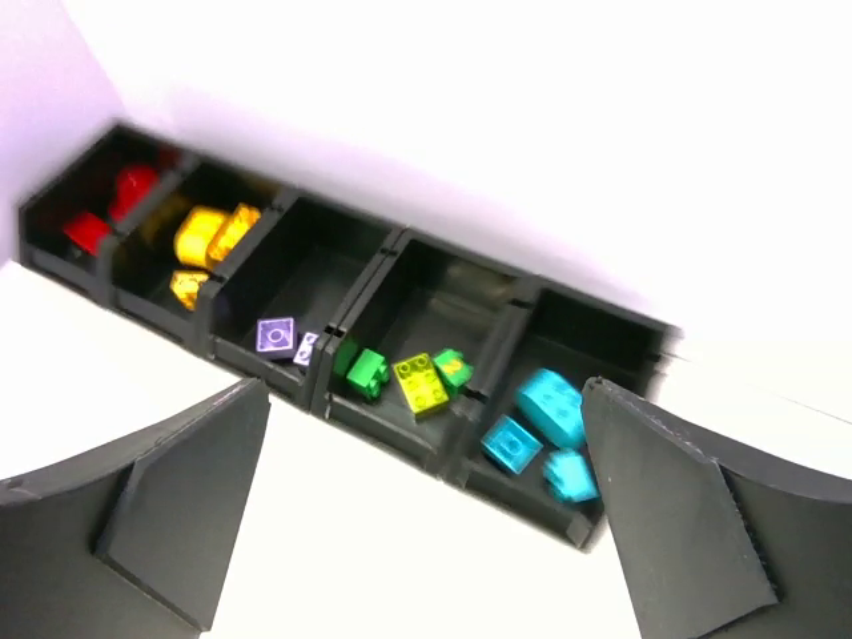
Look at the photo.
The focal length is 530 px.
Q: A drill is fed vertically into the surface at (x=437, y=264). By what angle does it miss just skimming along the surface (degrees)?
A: 1 deg
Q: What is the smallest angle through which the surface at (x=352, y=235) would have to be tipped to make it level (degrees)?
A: 90 deg
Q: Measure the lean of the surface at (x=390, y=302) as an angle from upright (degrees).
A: 1 deg
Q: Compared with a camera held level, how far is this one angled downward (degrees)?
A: 59 deg
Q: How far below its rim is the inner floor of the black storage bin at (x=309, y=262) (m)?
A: 0.076m
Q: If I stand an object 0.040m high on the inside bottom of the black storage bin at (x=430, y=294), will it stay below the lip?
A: Yep
